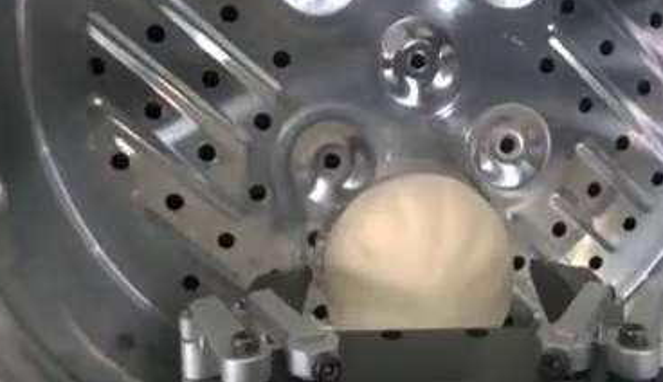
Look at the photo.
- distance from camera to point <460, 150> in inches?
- 9.6 inches
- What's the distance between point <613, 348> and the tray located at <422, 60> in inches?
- 5.1 inches
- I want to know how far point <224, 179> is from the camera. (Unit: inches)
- 9.3 inches
